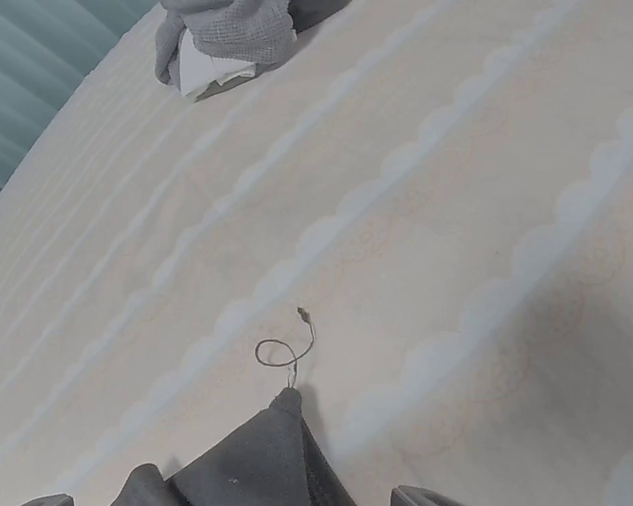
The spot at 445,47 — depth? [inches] 8 in.
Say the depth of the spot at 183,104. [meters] 0.34 m.
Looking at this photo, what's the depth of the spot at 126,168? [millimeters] 331 mm.
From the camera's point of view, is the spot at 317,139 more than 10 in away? No.
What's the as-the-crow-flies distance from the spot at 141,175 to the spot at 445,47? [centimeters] 26 cm.
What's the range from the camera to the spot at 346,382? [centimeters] 13 cm.
